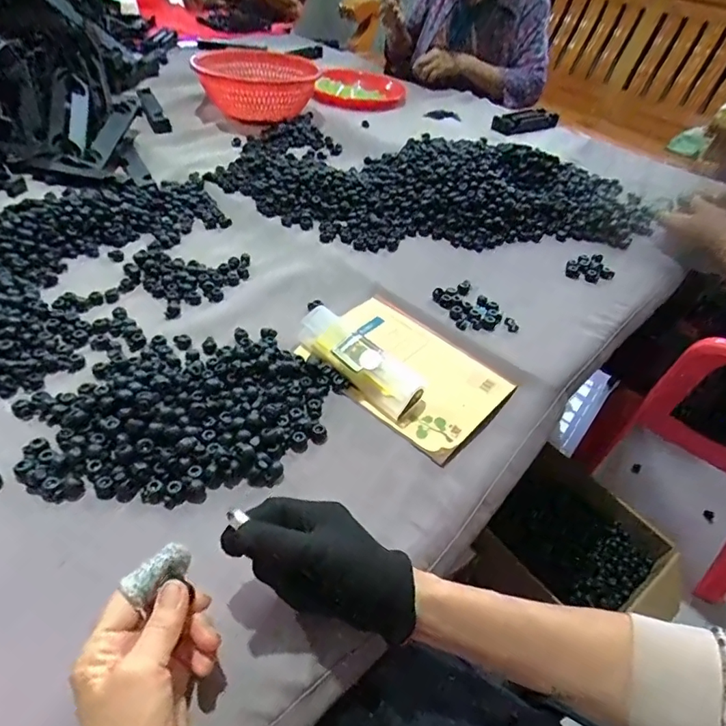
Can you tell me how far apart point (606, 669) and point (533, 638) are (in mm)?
47

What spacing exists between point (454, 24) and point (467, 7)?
9.2 centimetres

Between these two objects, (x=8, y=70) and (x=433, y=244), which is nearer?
(x=433, y=244)

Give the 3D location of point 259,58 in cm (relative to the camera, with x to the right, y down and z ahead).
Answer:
(-23.9, -70.4, 115.3)

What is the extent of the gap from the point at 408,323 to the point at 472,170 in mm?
385

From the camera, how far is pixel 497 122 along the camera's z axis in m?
1.253

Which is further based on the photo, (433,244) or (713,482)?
(713,482)

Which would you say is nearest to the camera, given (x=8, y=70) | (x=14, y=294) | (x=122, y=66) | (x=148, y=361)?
(x=148, y=361)

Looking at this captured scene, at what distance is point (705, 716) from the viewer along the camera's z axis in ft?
0.993

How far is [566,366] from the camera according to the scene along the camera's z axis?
23.38 inches

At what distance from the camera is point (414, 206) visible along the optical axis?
788 mm

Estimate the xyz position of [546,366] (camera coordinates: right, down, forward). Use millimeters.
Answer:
(214, 4, 582)

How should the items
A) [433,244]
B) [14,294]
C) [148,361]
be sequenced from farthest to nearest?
[433,244]
[14,294]
[148,361]

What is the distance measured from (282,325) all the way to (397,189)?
1.219ft

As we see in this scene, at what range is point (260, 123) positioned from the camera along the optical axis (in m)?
1.024

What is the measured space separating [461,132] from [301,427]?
1.083 meters

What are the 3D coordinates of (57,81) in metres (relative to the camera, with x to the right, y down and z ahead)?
(-0.553, -0.508, 0.901)

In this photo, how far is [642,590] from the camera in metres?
0.832

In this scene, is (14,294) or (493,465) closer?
(493,465)

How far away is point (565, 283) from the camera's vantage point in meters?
0.701

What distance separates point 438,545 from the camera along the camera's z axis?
416 millimetres

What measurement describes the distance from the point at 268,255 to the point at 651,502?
3.542 feet

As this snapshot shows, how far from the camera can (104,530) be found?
39.0cm
